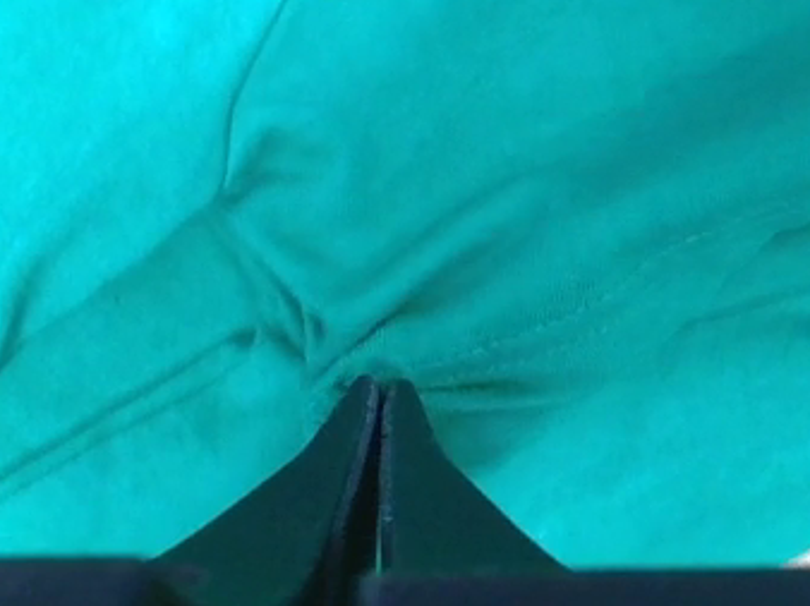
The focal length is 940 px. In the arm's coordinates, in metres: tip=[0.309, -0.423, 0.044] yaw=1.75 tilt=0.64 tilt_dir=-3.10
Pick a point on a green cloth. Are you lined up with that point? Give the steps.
Green cloth: pixel (672, 80)
Spot straight below the gripper: (375, 367)
Error right in the image ≈ 0.049 m
Error up in the image ≈ 0.049 m
Image right, in the arm's axes = (cos(yaw), sin(yaw)) = (cos(1.75), sin(1.75)) = (-0.178, 0.984)
Image up, in the arm's axes = (-sin(yaw), cos(yaw)) = (-0.984, -0.178)
Move = error right × image right + error up × image up = 0.049 × (-0.178, 0.984) + 0.049 × (-0.984, -0.178) = (-0.057, 0.039) m
Target = tip + move = (0.309, -0.423) + (-0.057, 0.039) = (0.252, -0.384) m
Length of the move = √((-0.057)² + 0.039²) = 0.069 m
Lined up (within 0.02 m)? 0.069 ≥ 0.02, so no
